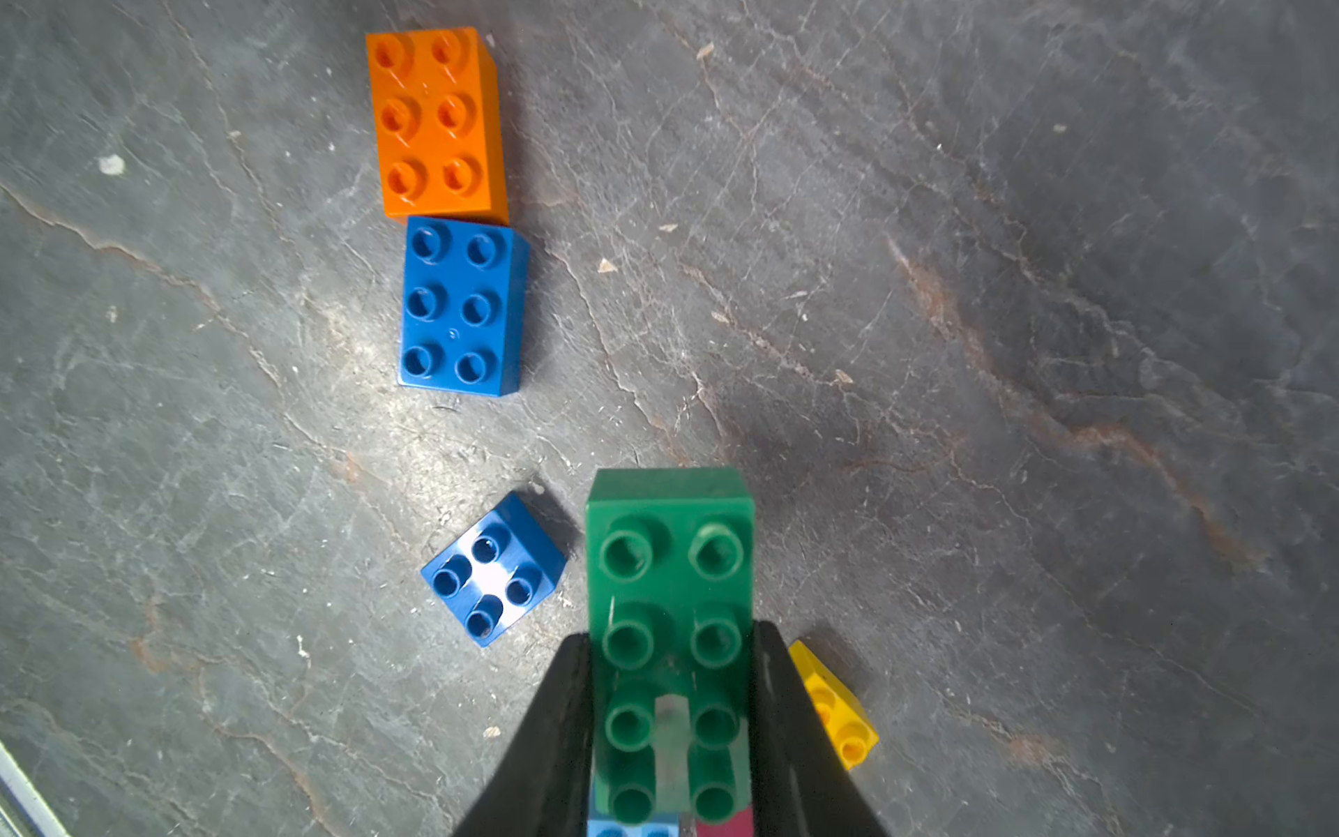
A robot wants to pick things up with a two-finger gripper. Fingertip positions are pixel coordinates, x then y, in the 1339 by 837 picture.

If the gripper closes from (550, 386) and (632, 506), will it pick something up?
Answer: No

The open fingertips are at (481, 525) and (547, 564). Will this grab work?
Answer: No

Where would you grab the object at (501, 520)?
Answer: [[442, 610], [563, 512]]

